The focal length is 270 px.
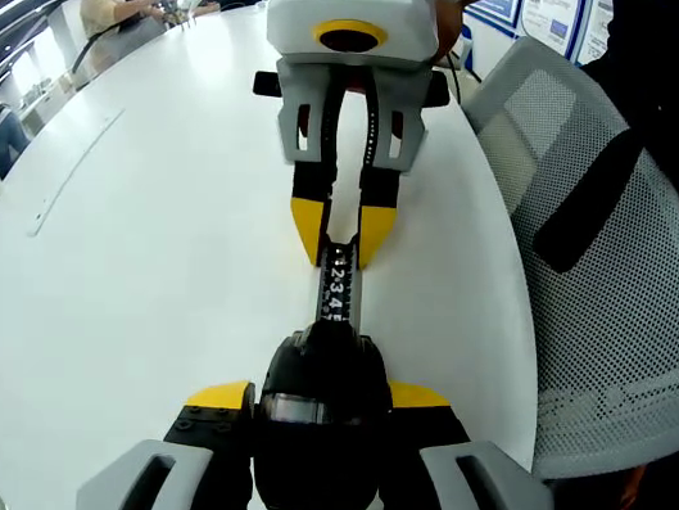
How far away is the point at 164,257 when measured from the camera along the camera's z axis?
19.6 cm

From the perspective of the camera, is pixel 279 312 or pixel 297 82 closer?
pixel 297 82

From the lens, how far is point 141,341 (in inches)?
6.26

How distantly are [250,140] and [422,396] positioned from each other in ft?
0.935

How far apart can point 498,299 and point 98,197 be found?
442 millimetres

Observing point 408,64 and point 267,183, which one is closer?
point 408,64

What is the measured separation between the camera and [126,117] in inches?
13.16

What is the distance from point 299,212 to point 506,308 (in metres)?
0.172

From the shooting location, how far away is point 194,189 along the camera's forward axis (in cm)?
23.4

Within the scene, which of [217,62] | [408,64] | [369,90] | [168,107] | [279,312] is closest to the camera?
[408,64]

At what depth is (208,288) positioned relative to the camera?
0.606ft

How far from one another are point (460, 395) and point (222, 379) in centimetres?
15.9

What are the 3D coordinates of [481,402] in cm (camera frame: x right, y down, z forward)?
(10.0, 10.1, 15.0)

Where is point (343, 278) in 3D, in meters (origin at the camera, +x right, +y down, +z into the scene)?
(0.003, 0.016, 0.185)

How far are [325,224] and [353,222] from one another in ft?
0.147

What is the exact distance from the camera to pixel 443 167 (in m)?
0.254

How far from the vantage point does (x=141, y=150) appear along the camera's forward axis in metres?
0.274

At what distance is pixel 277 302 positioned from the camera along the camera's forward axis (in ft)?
0.598

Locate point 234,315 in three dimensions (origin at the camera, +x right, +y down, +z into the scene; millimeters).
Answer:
(-73, 42, 176)

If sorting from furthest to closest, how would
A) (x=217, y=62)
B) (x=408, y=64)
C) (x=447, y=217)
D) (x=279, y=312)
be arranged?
(x=217, y=62)
(x=447, y=217)
(x=279, y=312)
(x=408, y=64)

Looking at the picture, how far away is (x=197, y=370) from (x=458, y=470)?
16.6 centimetres

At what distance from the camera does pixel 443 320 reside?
0.179m

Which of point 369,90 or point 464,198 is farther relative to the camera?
point 464,198
